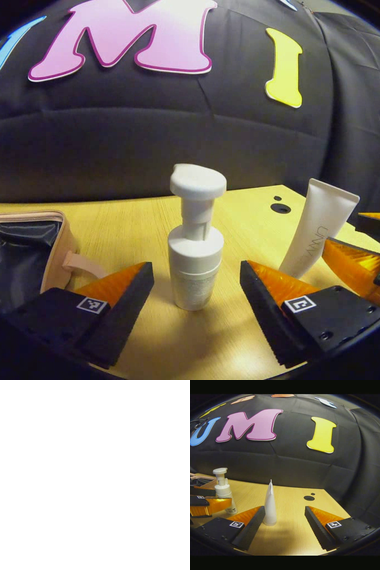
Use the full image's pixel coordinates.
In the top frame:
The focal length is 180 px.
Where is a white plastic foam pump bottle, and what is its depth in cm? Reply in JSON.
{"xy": [195, 241], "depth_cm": 12.2}
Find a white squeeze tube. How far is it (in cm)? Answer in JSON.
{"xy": [319, 230], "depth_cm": 16.0}
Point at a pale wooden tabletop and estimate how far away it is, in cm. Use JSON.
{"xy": [130, 225], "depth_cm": 34.4}
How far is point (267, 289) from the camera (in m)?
0.088
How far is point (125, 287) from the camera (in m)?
0.089
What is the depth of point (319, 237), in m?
0.160
